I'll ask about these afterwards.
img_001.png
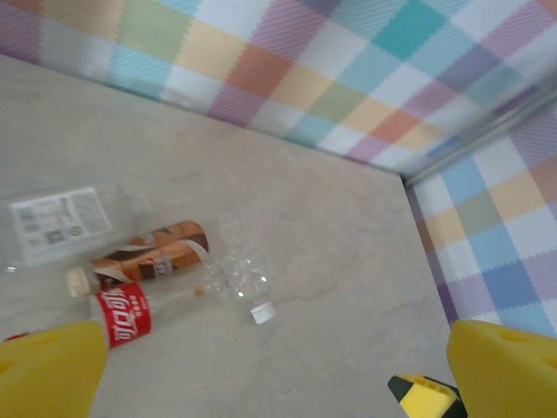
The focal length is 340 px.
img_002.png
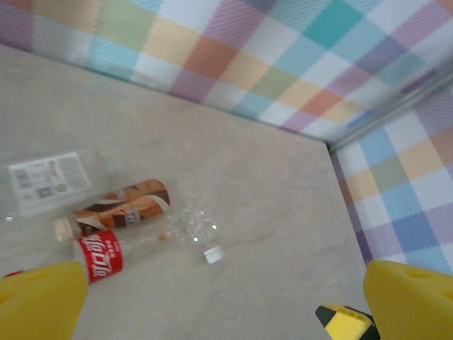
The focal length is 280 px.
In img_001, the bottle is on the left.
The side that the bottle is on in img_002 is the left.
